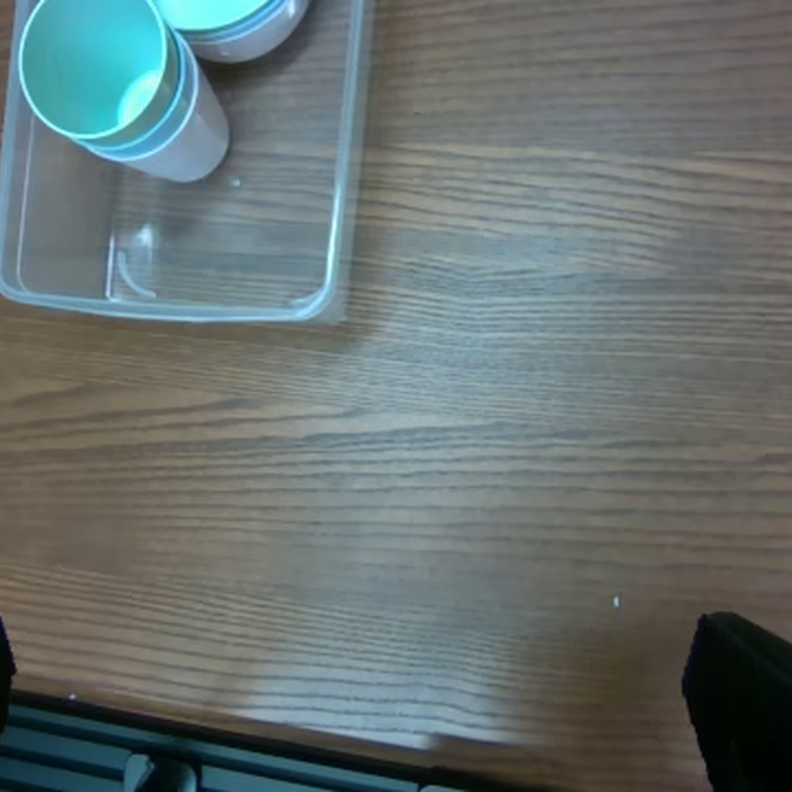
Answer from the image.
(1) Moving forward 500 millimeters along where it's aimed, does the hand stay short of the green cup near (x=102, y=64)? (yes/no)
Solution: no
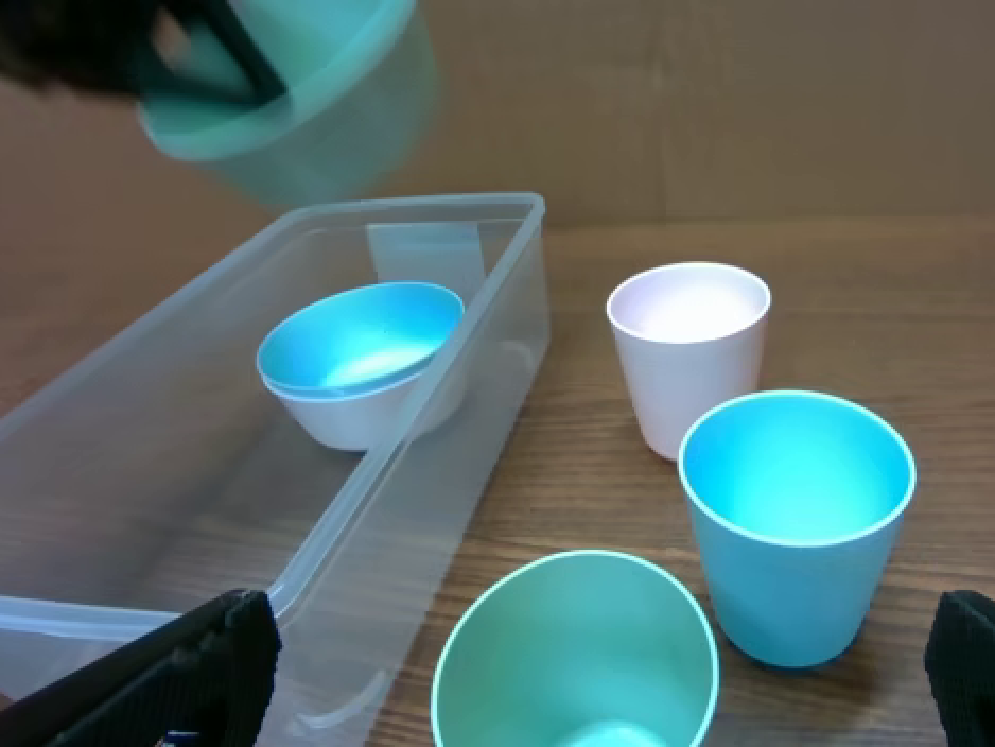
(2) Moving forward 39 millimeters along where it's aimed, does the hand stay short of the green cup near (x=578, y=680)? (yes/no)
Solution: yes
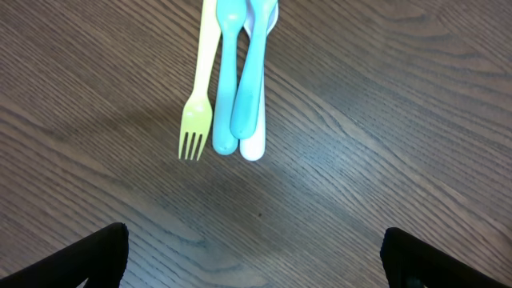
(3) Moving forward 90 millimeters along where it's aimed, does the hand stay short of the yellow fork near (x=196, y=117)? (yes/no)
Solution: yes
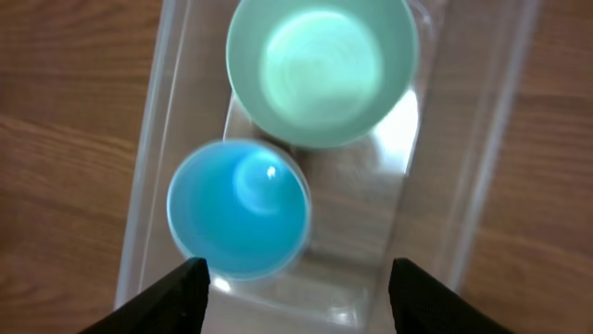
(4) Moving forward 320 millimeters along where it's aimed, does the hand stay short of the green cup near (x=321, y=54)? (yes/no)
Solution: no
